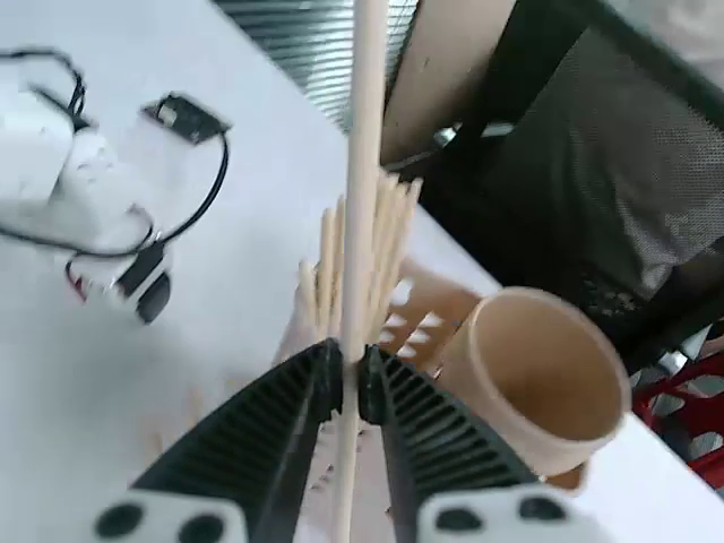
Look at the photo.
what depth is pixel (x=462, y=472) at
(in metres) 0.088 metres
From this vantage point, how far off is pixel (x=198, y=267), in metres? 0.412 metres
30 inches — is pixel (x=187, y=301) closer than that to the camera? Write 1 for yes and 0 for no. 1
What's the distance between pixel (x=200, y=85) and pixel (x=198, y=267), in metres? 0.249 metres
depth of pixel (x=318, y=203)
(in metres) 0.508 metres
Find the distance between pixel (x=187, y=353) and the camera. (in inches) 14.3 inches
